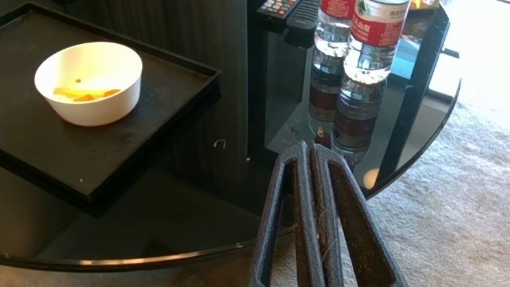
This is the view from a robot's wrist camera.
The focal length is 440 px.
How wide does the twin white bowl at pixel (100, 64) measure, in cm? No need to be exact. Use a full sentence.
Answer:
The true width of the twin white bowl at pixel (100, 64) is 12 centimeters.
